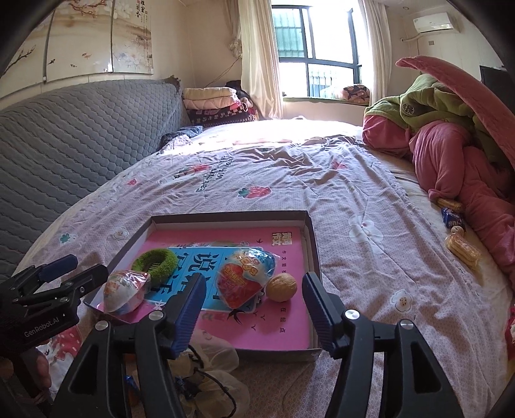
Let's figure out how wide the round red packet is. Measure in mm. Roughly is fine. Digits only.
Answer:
48
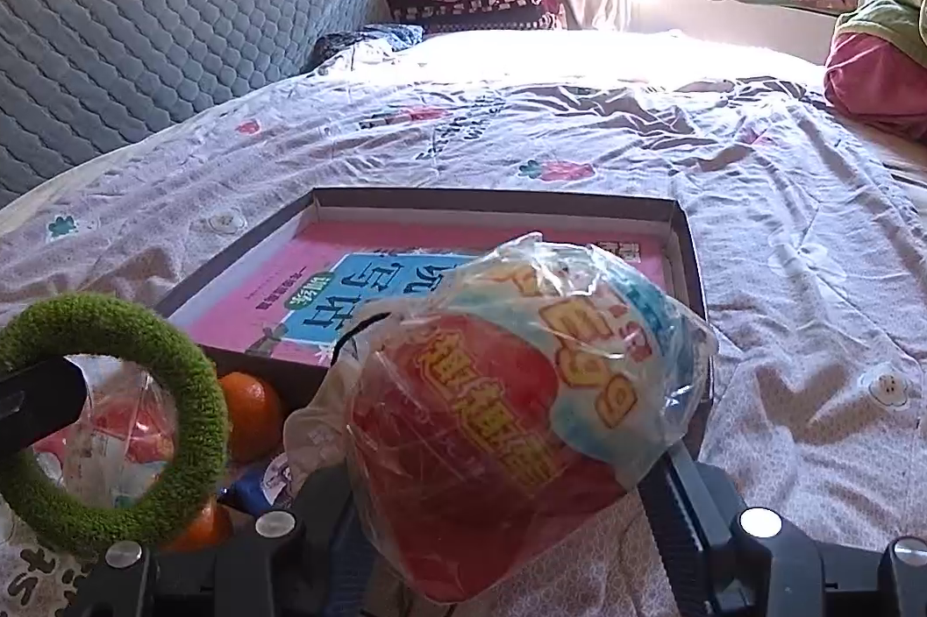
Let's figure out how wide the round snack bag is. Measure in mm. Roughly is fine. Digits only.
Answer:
46
